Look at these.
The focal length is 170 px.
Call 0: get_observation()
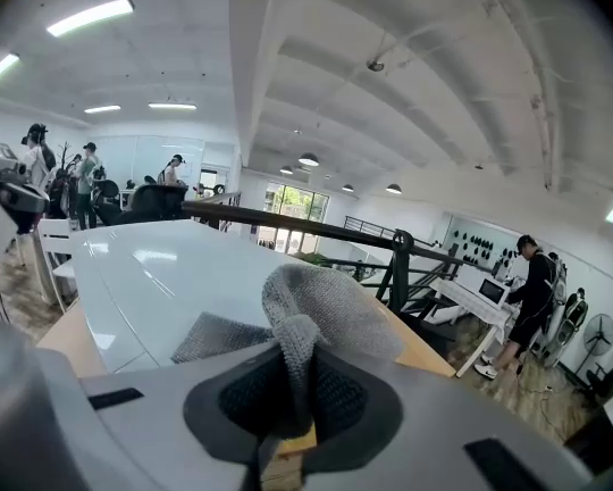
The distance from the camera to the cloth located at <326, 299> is 12 centimetres.
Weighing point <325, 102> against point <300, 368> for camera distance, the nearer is point <300, 368>.
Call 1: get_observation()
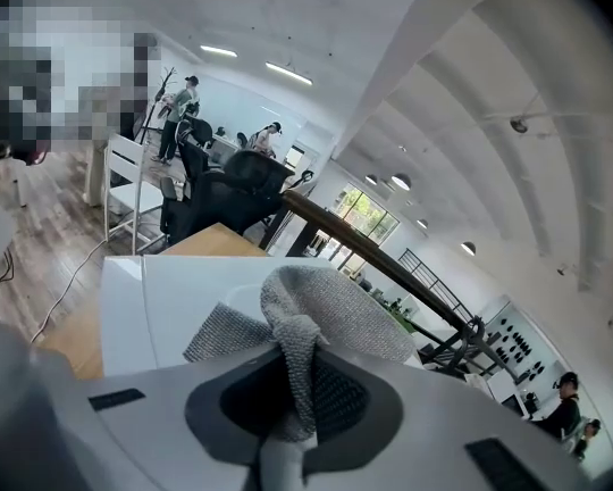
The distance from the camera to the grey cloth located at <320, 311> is 11 centimetres.
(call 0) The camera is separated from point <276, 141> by 569 centimetres.
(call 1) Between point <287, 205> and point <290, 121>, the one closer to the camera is point <287, 205>.
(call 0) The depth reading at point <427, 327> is 94 centimetres.
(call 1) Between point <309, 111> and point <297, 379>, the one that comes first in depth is point <297, 379>.
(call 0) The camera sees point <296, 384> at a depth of 8 centimetres.
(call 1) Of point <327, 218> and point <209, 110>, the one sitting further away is point <209, 110>.
